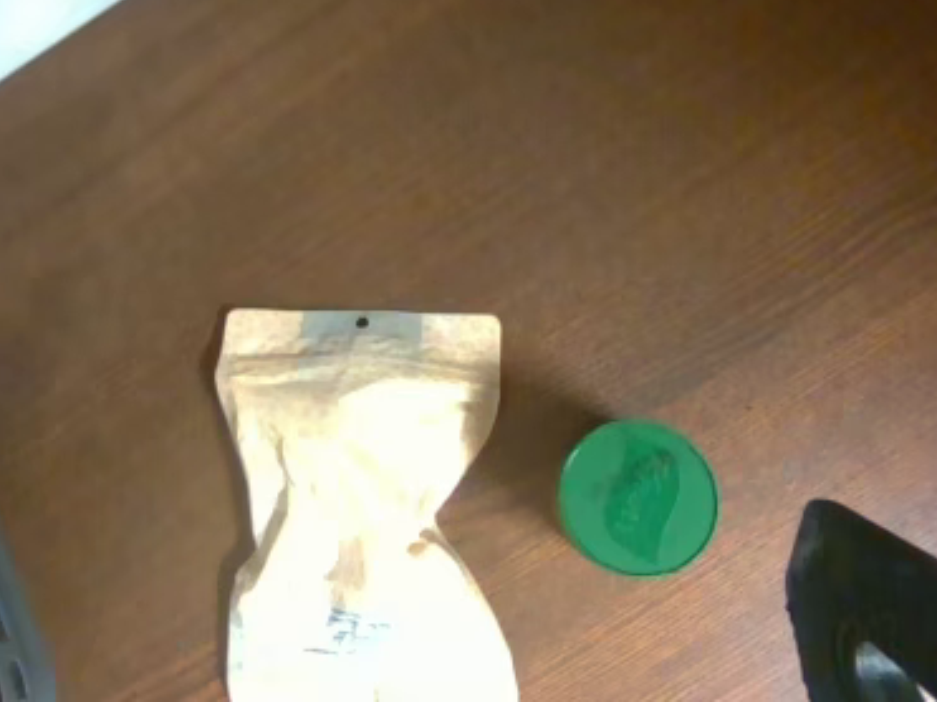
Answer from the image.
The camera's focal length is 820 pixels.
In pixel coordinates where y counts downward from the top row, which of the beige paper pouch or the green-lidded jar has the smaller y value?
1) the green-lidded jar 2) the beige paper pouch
2
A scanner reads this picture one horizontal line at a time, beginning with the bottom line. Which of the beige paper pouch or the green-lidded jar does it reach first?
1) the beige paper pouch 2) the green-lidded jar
2
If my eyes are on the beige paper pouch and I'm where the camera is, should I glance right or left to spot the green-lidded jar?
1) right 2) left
1
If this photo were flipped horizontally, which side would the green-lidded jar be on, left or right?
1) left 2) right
1
